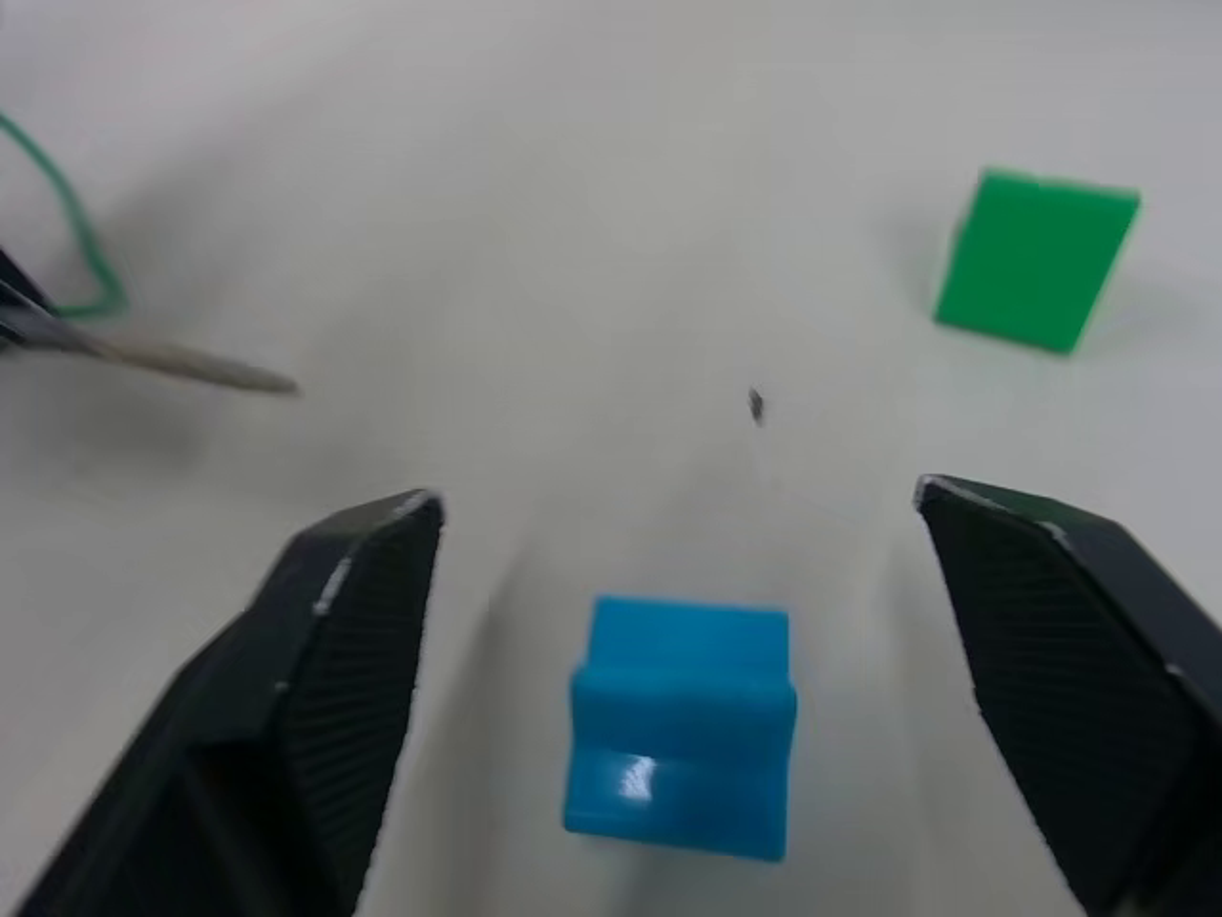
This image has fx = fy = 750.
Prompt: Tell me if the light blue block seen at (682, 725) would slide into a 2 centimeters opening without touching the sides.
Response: Nope

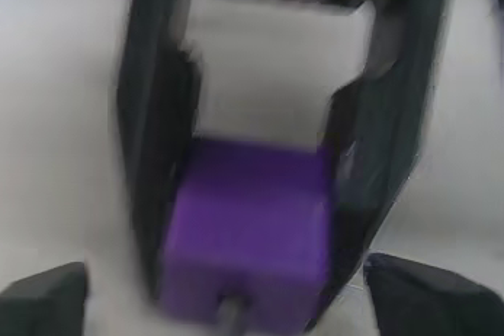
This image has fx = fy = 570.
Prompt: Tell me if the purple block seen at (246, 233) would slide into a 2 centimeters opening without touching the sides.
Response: Nope

